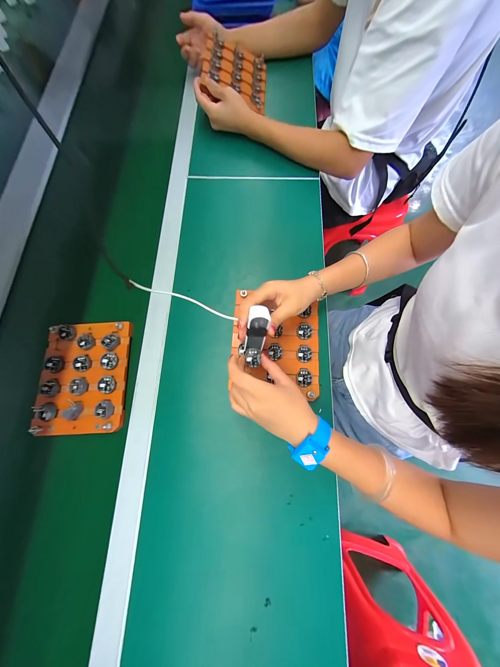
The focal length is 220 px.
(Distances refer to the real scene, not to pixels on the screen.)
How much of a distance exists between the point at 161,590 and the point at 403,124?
849mm

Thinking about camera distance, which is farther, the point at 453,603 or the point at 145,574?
the point at 453,603

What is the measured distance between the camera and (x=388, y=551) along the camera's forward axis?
78.7cm

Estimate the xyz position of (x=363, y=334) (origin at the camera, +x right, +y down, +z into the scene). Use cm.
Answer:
(21.6, 0.1, 42.7)

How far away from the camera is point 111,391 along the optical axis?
0.379m

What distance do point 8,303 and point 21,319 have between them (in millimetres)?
81

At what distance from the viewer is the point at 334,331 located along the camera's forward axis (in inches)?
20.33

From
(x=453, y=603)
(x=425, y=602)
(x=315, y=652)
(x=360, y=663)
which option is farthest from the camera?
(x=453, y=603)

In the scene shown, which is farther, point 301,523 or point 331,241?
point 331,241

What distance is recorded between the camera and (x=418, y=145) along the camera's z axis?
0.537 meters

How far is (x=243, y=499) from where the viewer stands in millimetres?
345

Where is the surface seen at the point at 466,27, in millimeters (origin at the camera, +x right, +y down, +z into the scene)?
(303, -427, 312)

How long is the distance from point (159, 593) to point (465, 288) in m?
0.536

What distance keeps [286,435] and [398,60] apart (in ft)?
1.885

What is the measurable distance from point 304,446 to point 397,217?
33.05 inches

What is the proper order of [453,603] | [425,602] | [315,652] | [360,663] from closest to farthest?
[315,652] < [360,663] < [425,602] < [453,603]

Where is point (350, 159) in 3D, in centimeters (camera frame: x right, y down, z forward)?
(20.4, -35.1, 45.2)

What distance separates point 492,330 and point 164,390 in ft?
1.341

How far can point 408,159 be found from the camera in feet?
1.859

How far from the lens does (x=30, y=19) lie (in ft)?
2.697

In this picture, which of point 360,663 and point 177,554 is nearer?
point 177,554

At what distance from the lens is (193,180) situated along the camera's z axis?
1.683 feet

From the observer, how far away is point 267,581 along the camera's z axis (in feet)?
1.041
